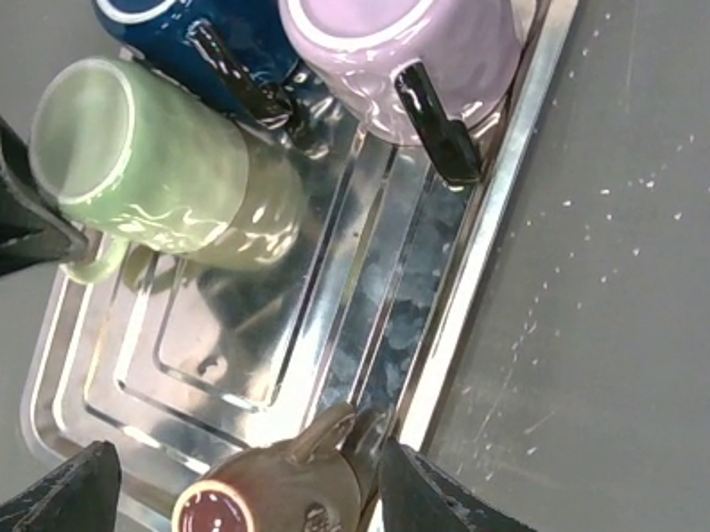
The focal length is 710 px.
- Starting from the middle of the photo, should the arm slide left or right to avoid the pale green mug?
[a] left
[b] right
- b
- If the gripper must avoid moving toward the pale green mug, should it shift left or right in the camera image?
[a] right
[b] left
- a
